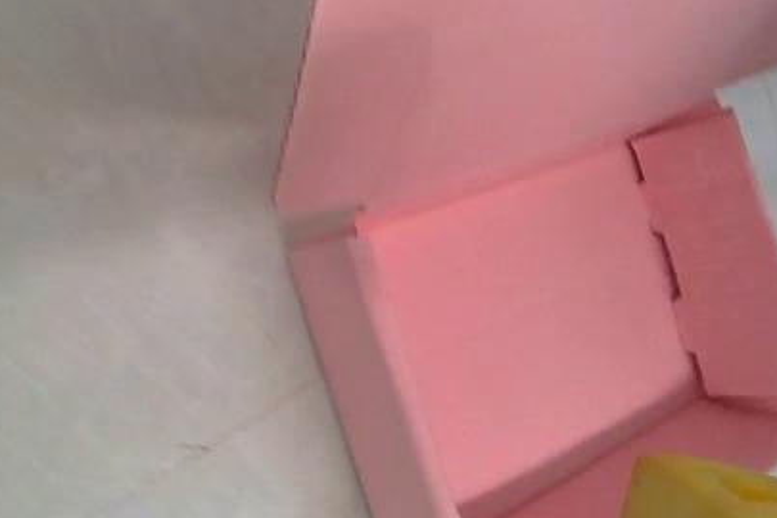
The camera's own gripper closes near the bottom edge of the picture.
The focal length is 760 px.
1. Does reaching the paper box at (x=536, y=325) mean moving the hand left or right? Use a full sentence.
With respect to the fingers, the paper box at (x=536, y=325) is located on the right.
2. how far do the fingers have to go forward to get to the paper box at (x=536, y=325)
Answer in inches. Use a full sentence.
For the fingertips to be even with the paper box at (x=536, y=325), the arm must advance 5.6in.
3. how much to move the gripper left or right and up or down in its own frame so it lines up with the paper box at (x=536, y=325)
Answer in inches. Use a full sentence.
The sideways and vertical offset from the gripper's axis to the paper box at (x=536, y=325) is 3.3in to the right and 2.8in down.
